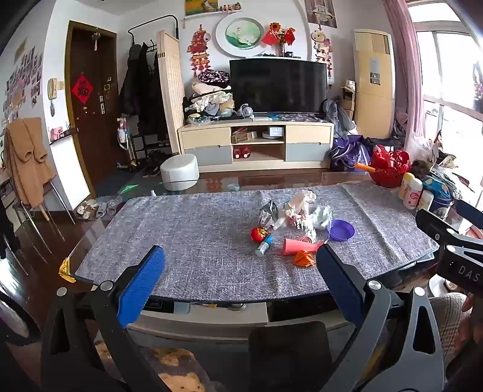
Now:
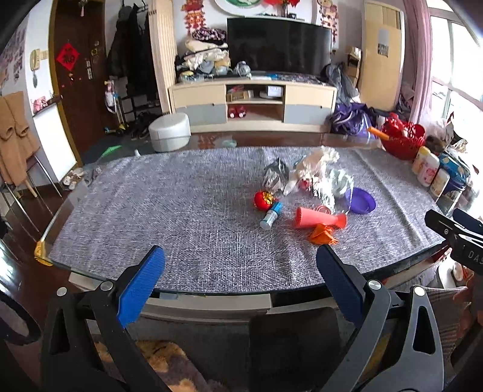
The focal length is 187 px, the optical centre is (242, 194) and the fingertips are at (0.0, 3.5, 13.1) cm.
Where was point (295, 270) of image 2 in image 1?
[280, 285]
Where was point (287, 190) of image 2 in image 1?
[276, 226]
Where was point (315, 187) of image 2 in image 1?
[298, 222]
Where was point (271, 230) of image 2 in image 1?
[263, 256]
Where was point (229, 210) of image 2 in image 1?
[232, 242]
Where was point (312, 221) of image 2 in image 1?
[296, 248]
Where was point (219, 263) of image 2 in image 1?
[223, 280]
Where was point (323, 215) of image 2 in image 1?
[305, 244]
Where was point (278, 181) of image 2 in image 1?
[270, 219]
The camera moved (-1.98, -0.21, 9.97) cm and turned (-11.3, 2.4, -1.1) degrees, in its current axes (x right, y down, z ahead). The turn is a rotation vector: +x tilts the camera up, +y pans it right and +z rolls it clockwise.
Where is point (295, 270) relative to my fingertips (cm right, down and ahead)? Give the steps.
Match in image 1: (280, 285)
Lens distortion: too large to triangulate
Depth ~ 24.1 cm
Right of the camera ~ 7.5 cm
Down from the camera ~ 10.8 cm
Offset = (right, down, depth) - fingertips = (7.5, 10.8, 24.1) - (0.0, 3.5, 13.1) = (7.5, 7.3, 11.0) cm
Between the fingers? no
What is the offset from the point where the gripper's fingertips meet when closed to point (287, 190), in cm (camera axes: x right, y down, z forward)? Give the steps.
Match in image 1: (276, 226)
Lens distortion: small
Without the rotation = (276, 226) rotated by (11.3, -2.4, 1.1) degrees = (267, 189)
Parallax in x = 267 - 287 = -20 px
Pixels from centre = 267 - 242 = 25 px
Depth = (focal length * move right - pixels from centre * move ahead) / parallax = (187 * (-1.98) - 25 * 9.97) / (-20) = (-370.26 - 249.25) / (-20) = -619.51 / (-20) = 31.0 cm
Right of the camera ~ 7.6 cm
Down from the camera ~ -0.6 cm
Offset = (right, down, depth) - fingertips = (7.6, -0.6, 31.0) - (0.0, 3.5, 13.1) = (7.6, -4.1, 17.9) cm
Between the fingers? no
